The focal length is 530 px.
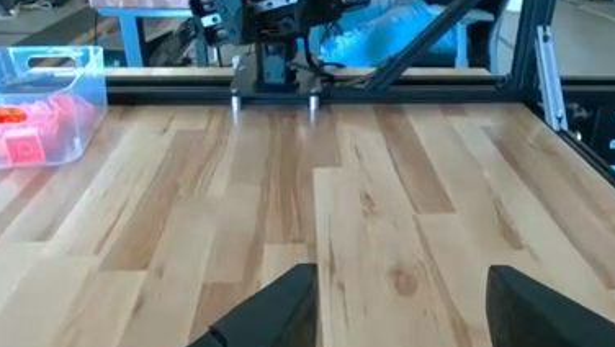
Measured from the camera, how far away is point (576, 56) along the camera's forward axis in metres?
2.914

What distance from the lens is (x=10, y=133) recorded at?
56.7cm

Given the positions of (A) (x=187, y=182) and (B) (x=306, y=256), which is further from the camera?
(A) (x=187, y=182)

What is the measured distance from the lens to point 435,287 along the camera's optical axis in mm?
392

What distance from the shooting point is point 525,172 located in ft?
1.841

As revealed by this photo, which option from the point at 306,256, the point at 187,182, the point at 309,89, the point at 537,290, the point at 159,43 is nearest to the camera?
the point at 537,290

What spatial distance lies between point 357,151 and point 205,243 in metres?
0.231

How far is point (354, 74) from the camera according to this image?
2.515 feet

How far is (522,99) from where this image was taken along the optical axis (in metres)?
0.757

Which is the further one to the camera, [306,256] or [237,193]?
[237,193]

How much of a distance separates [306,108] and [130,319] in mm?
429

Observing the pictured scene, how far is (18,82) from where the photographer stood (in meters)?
0.710

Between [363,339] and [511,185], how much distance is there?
0.897 feet

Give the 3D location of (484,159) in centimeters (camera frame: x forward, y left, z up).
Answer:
(58.8, -20.3, 1.6)

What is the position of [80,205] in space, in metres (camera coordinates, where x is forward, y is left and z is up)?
(0.513, 0.208, -0.030)

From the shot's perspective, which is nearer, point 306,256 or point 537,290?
point 537,290

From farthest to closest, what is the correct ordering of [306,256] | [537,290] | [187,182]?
[187,182]
[306,256]
[537,290]

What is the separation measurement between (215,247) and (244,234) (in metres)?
0.029

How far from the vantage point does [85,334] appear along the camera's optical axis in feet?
1.188

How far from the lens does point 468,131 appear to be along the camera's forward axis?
66.4 centimetres

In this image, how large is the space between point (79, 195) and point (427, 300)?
349 mm

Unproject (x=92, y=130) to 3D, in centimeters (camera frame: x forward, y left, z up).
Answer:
(65.3, 25.0, 5.0)

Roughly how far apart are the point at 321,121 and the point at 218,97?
158mm
